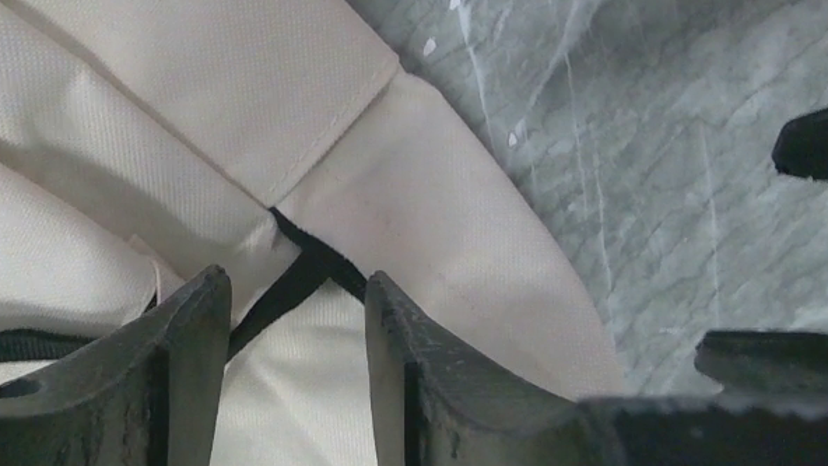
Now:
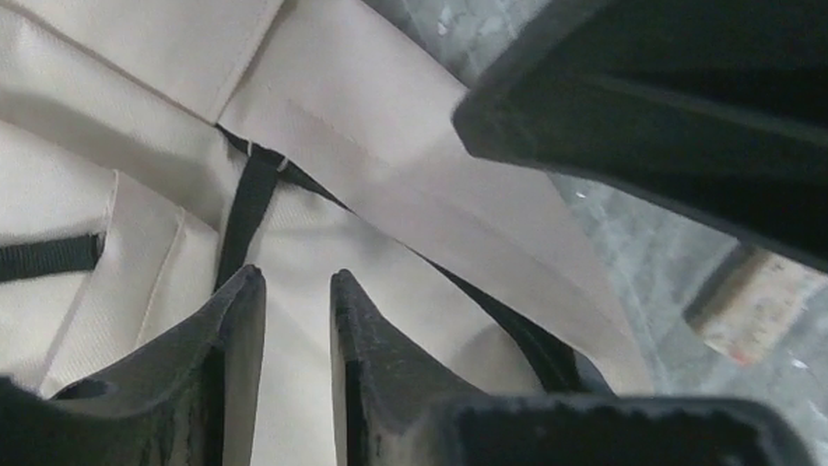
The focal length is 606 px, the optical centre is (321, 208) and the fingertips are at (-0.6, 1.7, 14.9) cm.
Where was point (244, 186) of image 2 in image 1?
[287, 279]
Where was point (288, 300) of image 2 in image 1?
[299, 406]
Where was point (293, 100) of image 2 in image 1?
[360, 194]
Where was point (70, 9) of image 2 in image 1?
[139, 58]
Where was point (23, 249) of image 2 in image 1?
[24, 335]
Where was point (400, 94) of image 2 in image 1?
[470, 205]
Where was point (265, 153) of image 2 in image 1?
[318, 246]
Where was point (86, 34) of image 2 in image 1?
[151, 89]
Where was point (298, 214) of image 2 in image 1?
[331, 318]
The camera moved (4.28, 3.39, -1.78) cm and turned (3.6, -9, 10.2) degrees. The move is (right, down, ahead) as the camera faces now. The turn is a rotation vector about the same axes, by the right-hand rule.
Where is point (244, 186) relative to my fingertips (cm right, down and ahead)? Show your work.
Same point in image 1: (287, 279)
Lens distortion: small
Corrected for the turn = (287, 279) rotated by (-3.6, 9, -10.2) degrees = (399, 315)
Parallax in x = 399 - 244 = 155 px
Pixels from centre = 399 - 321 = 78 px
Depth = (focal length × move right - pixels from centre × move ahead) / parallax = (606 × 4.28 - 78 × (-1.78)) / 155 = (2593.68 - (-138.84)) / 155 = 2732.52 / 155 = 17.6 cm
Right of the camera = (x - centre x) × depth / focal length = (244 - 321) × 17.6 / 606 = -2.2 cm
Down from the camera = (y - centre y) × depth / focal length = (186 - 208) × 17.6 / 606 = -0.6 cm
From the fingertips = (right, down, depth) - fingertips = (-2.2, -0.6, 17.6) - (-0.6, 1.7, 14.9) = (-1.6, -2.3, 2.7) cm
Would closing now pinch that exact spot? no
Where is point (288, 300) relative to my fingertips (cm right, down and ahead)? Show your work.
Same point in image 1: (299, 406)
Lens distortion: small
Corrected for the turn = (299, 406) rotated by (-3.6, 9, -10.2) degrees = (435, 444)
Parallax in x = 435 - 288 = 147 px
Pixels from centre = 435 - 321 = 114 px
Depth = (focal length × move right - pixels from centre × move ahead) / parallax = (606 × 4.28 - 114 × (-1.78)) / 147 = (2593.68 - (-202.92)) / 147 = 2796.6 / 147 = 19.0 cm
Right of the camera = (x - centre x) × depth / focal length = (288 - 321) × 19.0 / 606 = -1.0 cm
Down from the camera = (y - centre y) × depth / focal length = (300 - 208) × 19.0 / 606 = 2.9 cm
From the fingertips = (right, down, depth) - fingertips = (-1.0, 2.9, 19.0) - (-0.6, 1.7, 14.9) = (-0.4, 1.2, 4.1) cm
Would closing now pinch that exact spot? no
